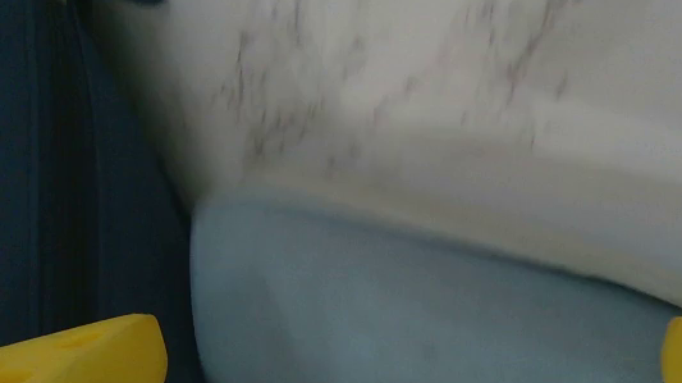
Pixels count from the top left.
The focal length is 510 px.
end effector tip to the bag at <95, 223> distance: 12.3 cm
